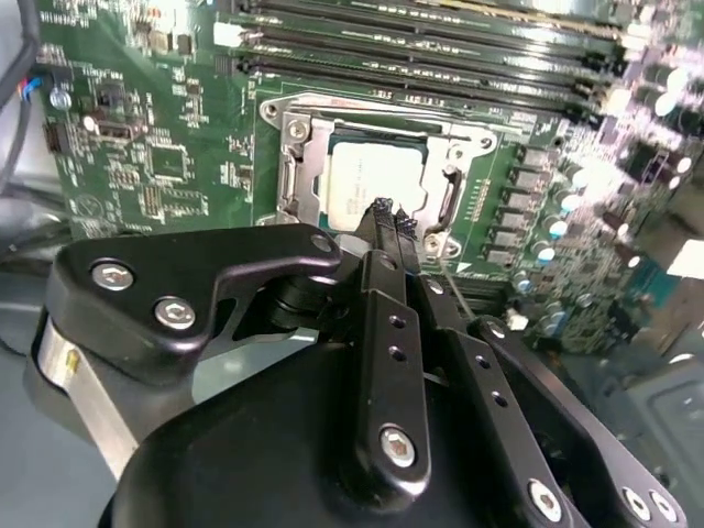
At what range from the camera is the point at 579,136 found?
0.624 feet

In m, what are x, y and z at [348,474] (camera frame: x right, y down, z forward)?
(0.000, 0.030, 0.061)

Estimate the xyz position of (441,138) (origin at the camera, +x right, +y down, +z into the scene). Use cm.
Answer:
(3.8, -5.2, 18.3)

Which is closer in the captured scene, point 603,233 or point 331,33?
point 331,33

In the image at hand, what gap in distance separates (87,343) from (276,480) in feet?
0.12

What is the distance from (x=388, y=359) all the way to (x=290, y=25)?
139 mm

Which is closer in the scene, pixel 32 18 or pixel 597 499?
pixel 597 499

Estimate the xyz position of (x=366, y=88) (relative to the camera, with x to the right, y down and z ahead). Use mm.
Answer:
(7, -70, 177)

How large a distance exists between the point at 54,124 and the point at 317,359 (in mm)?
174

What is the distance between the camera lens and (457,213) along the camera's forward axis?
0.690 feet

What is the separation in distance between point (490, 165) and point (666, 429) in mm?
139

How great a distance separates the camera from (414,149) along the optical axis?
18.5 cm

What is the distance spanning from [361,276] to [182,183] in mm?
129

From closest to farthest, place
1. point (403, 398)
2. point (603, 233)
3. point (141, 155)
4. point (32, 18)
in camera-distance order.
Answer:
point (403, 398) → point (32, 18) → point (141, 155) → point (603, 233)

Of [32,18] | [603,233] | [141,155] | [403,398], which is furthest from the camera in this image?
[603,233]

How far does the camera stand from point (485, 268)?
228 millimetres

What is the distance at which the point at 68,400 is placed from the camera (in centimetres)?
7.6

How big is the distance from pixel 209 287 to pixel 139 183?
0.15m

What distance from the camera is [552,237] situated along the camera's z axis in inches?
8.54

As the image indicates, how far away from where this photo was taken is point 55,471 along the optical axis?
0.17 m

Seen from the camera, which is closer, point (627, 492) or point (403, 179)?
point (627, 492)

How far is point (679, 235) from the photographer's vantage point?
0.19 metres

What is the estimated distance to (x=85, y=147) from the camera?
0.633 ft
